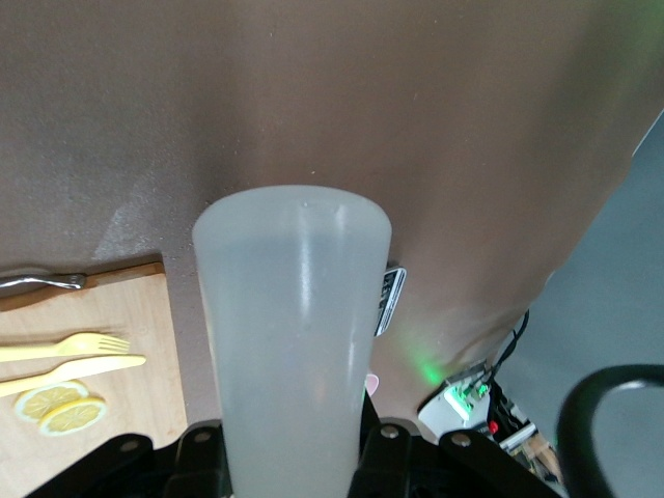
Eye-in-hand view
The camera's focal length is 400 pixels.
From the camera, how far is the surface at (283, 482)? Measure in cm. About 11.8 centimeters.
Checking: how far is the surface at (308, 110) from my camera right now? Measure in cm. About 33.8 centimeters.
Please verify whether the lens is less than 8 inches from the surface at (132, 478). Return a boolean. True
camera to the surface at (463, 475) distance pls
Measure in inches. About 4.0 inches.
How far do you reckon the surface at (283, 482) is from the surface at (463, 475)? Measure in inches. About 2.1 inches.
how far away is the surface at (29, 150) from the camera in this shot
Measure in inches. About 10.1 inches.
